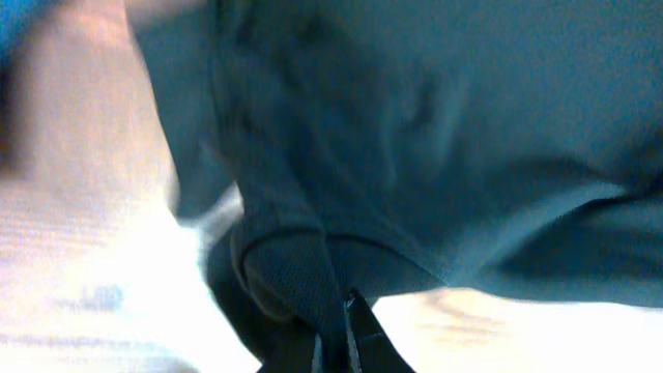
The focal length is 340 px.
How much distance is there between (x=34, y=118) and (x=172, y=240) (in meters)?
0.144

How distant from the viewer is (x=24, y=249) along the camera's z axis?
0.884 feet

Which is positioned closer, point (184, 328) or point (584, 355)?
point (184, 328)

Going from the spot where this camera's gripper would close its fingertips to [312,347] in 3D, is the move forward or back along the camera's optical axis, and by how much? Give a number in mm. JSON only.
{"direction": "back", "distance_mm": 33}

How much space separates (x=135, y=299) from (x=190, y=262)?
0.181ft

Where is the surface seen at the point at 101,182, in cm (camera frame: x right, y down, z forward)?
(-19.4, -0.3, 27.8)

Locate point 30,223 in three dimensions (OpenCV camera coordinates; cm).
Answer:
(-24.5, 2.9, 26.9)

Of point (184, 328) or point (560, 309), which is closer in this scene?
point (184, 328)

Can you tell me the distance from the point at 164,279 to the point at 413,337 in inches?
9.79

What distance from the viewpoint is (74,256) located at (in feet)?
0.910

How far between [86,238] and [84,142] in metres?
0.080

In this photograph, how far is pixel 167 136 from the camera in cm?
28.5

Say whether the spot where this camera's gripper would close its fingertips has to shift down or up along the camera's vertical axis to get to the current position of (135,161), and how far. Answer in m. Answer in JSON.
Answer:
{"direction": "up", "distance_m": 0.055}

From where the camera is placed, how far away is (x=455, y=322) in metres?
0.355

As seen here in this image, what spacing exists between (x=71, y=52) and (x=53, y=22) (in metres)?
0.025

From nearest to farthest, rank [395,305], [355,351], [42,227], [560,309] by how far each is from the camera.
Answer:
1. [355,351]
2. [42,227]
3. [395,305]
4. [560,309]

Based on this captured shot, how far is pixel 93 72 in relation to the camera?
272mm

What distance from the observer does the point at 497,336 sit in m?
0.366

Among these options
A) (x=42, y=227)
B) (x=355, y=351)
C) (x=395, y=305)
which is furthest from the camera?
(x=395, y=305)

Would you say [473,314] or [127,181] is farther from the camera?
[473,314]

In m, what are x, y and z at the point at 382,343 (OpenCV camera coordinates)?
(0.010, 0.031, 0.065)

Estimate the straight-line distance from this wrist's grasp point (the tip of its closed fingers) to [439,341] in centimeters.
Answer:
30.9

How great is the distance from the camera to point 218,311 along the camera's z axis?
30.4cm

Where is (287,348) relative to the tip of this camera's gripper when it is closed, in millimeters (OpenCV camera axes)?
(-8, -3, -32)

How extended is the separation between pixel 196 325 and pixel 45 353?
4.71 inches

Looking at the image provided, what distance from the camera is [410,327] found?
344 millimetres

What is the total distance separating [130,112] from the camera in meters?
0.279
